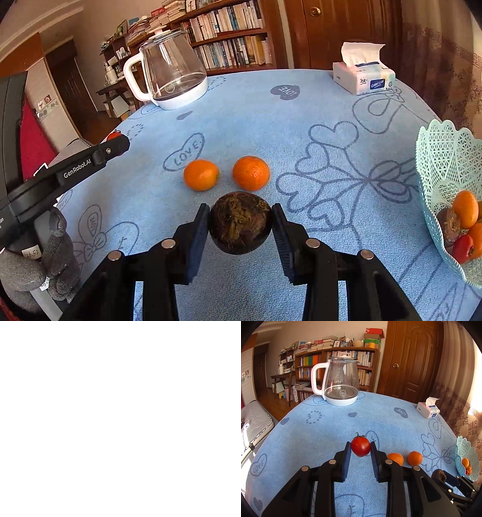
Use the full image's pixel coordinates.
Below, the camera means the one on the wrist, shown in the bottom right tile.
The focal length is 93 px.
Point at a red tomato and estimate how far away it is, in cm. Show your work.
Position in the image: (360, 447)
Edge pixels: (356, 455), (365, 436)
Apparent span = sqrt((365 - 356)^2 + (455 - 436)^2) = 21 px
Real span ≈ 2.7 cm
Depth = focal length * real span / apparent span = 93 * 2.7 / 21 = 12.0 cm
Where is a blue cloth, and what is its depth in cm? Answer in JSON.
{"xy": [316, 441], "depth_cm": 20.5}
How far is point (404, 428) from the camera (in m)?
0.29
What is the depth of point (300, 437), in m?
0.20
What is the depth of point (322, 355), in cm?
106.5
